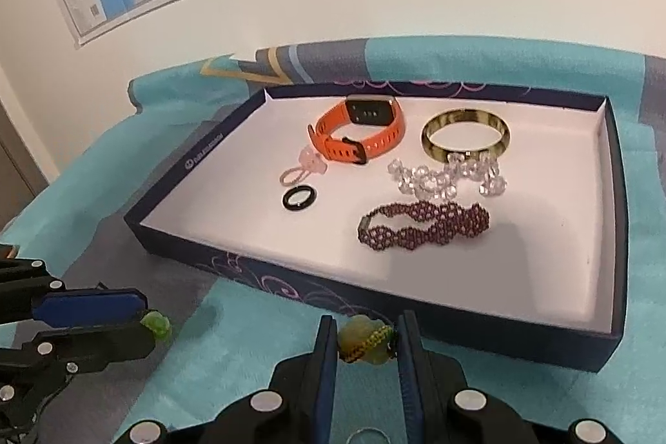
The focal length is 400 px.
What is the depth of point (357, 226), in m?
0.230
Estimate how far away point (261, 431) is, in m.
0.071
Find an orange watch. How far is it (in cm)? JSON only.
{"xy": [385, 113], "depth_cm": 29.2}
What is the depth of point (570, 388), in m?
0.136
